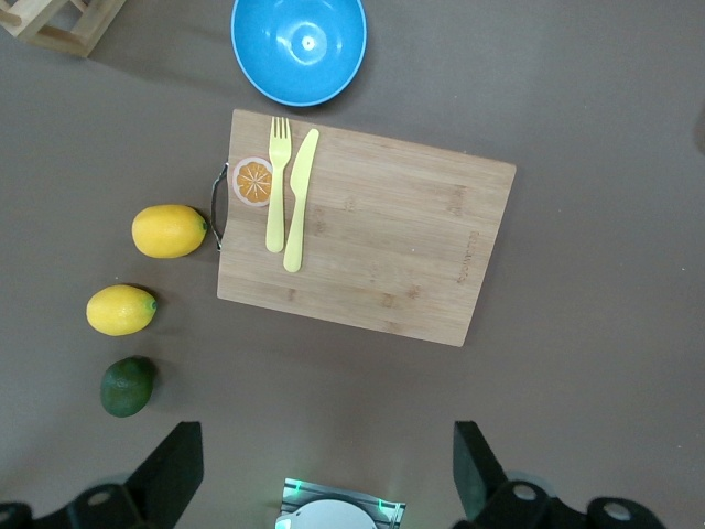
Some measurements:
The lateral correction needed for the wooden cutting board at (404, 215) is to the right.
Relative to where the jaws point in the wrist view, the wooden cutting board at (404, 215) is 96 mm up.
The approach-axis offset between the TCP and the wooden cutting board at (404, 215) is 354 mm.
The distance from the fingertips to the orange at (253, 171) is 393 mm.
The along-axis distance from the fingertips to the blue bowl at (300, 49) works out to 321 mm.
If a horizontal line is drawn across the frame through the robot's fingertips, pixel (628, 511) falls below it.
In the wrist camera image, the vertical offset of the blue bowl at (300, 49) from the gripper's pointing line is 274 mm up.
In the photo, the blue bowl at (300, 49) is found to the left of the gripper.
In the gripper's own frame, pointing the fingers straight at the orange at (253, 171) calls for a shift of 110 mm left and 147 mm up.
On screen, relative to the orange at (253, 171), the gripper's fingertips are lower.
